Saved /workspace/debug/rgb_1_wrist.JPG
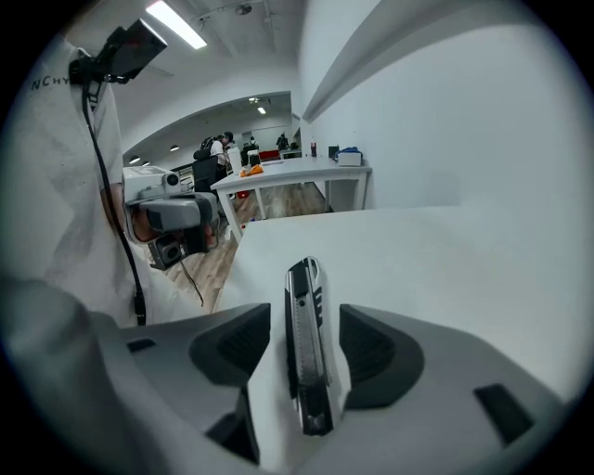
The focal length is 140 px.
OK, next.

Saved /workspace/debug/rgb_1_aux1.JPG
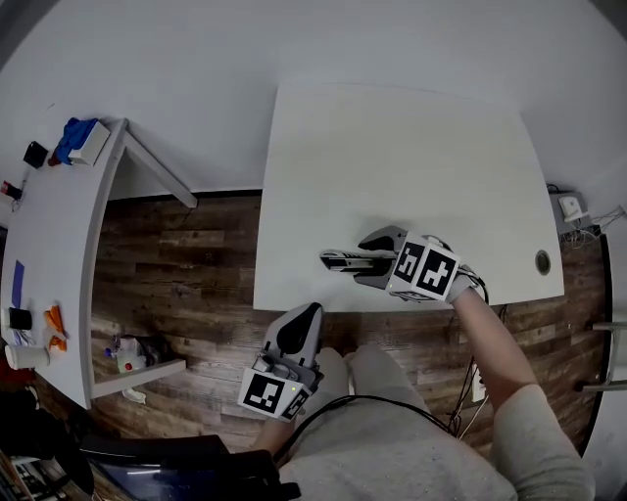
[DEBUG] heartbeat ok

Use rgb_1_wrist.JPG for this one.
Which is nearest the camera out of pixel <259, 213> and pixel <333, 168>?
Pixel <333, 168>.
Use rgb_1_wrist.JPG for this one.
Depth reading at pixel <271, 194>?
9.3 feet.
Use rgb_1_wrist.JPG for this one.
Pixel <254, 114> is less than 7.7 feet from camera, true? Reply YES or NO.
NO.
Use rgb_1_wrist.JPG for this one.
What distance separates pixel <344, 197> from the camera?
4.1 feet.
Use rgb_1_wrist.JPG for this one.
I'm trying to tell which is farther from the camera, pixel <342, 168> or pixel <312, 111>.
Pixel <312, 111>.
